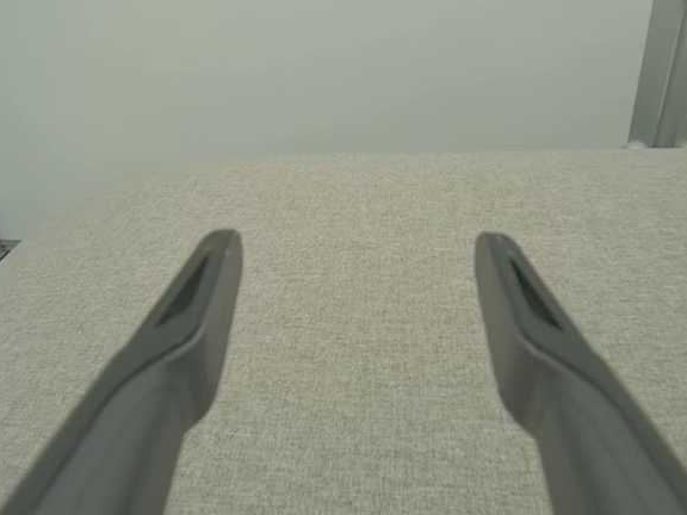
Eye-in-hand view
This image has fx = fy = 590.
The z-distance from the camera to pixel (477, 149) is 75 cm.
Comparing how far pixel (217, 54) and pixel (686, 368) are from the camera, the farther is pixel (217, 54).
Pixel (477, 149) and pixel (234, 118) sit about 32 cm from each other.
